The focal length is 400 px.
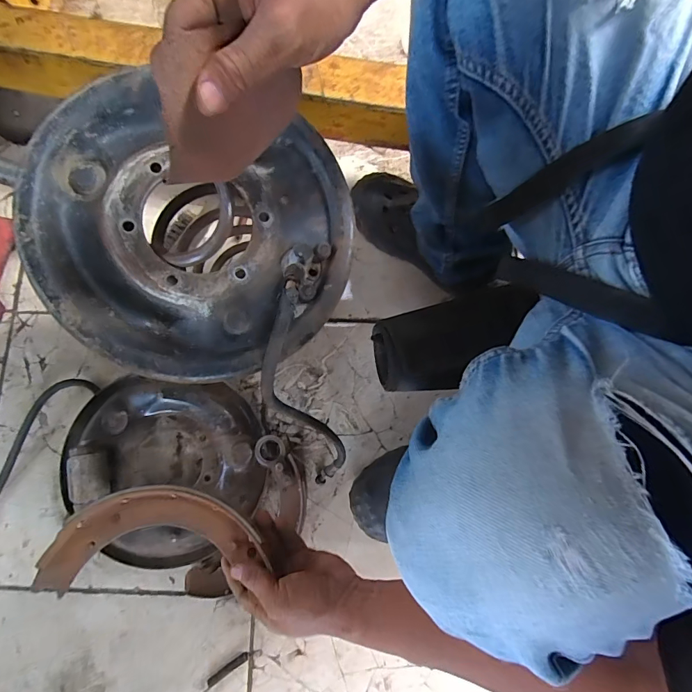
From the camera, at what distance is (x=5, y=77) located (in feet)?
1.762

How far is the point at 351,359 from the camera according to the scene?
2.043 ft

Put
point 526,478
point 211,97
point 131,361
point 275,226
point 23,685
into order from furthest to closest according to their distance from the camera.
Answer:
point 23,685 > point 275,226 > point 131,361 > point 211,97 > point 526,478

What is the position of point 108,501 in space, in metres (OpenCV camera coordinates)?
(-0.229, 0.150, 0.358)

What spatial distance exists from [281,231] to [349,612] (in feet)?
1.095

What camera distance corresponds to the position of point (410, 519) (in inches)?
7.44

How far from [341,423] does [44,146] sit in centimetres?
46.2

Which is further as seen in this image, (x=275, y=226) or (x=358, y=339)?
(x=358, y=339)

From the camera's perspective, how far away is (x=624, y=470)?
0.171 meters

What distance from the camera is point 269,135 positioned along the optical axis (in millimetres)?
277

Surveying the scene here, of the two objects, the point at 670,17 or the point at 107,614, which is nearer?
the point at 670,17

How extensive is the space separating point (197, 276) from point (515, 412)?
0.266 metres

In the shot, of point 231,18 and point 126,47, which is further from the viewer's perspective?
point 126,47

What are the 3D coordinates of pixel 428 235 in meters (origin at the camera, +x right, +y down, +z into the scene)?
(0.110, -0.148, 0.557)

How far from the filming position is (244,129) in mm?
255

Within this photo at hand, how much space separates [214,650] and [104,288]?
49.8 centimetres

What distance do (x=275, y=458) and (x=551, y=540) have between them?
0.452 meters

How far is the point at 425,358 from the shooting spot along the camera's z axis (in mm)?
434

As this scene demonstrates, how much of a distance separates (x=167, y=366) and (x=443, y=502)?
23.8cm

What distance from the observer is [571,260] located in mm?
374

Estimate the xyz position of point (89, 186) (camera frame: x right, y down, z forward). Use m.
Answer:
(-0.219, -0.135, 0.330)

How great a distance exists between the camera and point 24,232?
292mm

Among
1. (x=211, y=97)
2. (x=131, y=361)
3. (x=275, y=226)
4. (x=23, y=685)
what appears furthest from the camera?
(x=23, y=685)
